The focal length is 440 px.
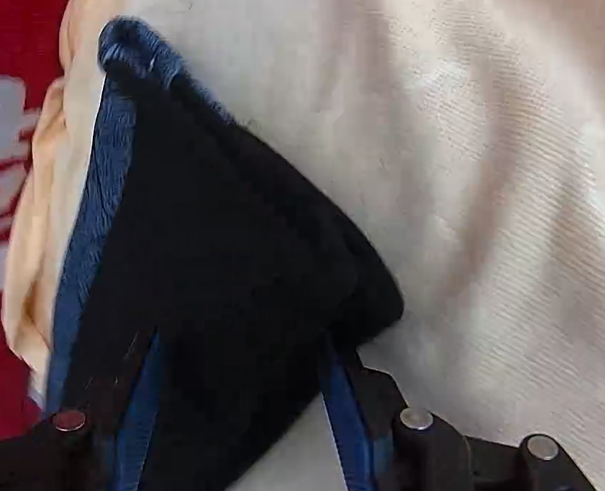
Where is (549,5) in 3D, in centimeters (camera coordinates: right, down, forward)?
(6.1, -5.4, 8.2)

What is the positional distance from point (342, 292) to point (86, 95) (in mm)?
177

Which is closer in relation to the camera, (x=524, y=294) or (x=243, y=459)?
(x=524, y=294)

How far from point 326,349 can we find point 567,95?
3.44 inches

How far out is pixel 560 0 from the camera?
0.261ft

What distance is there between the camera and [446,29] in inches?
3.97

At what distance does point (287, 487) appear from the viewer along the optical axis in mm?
152

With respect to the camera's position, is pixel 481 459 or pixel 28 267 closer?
pixel 481 459

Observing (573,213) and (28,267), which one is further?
(28,267)

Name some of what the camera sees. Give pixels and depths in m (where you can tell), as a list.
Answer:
- cream cloth [539, 57]: 0.087 m
- black pants [208, 251]

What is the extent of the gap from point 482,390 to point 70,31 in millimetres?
252

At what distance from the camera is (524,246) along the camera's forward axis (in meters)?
0.096

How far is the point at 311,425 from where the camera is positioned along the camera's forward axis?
5.55 inches

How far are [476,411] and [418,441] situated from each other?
1.46 inches

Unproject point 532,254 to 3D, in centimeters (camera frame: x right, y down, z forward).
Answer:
(5.4, 0.3, 9.5)

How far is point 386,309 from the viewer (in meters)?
0.117

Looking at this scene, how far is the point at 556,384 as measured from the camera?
0.092 metres

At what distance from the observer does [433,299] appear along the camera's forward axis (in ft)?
0.365
